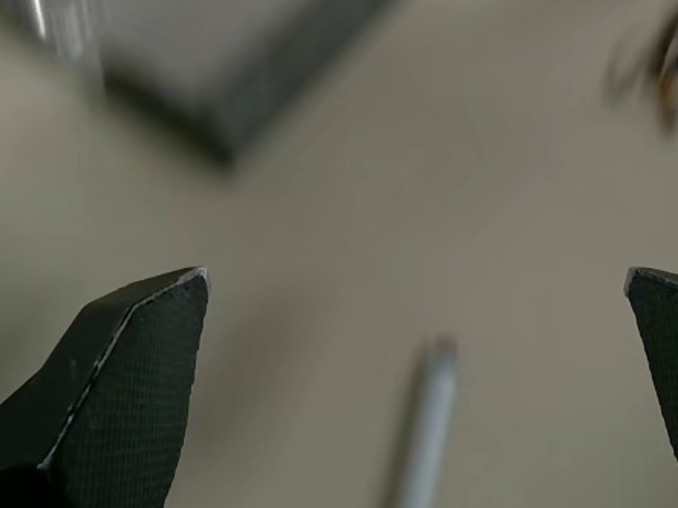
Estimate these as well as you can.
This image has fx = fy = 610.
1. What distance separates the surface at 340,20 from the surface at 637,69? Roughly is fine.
137 mm
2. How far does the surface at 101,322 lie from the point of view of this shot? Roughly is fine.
73 mm
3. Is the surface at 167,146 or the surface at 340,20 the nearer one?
the surface at 167,146
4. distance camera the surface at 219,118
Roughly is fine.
222 mm
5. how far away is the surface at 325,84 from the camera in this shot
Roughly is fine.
238 mm
